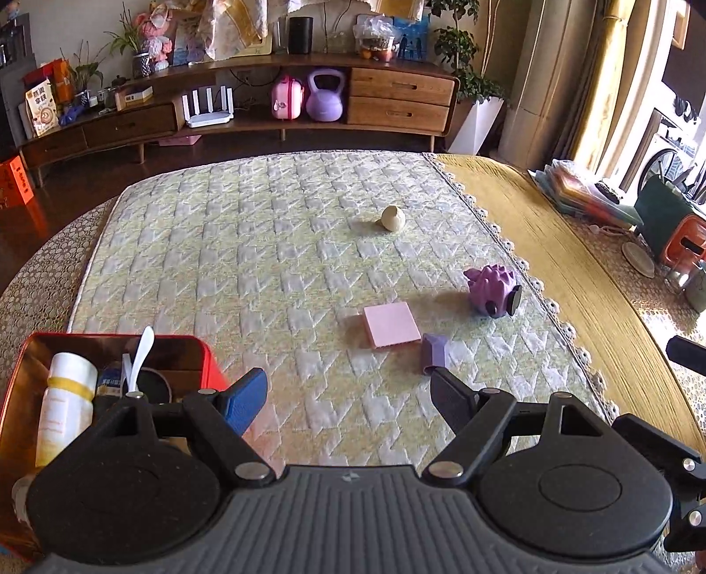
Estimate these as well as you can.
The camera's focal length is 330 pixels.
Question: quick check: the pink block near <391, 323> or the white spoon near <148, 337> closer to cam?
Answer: the white spoon

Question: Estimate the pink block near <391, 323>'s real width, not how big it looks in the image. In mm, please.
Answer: 44 millimeters

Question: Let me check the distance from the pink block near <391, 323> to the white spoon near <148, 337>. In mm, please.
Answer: 196 millimeters

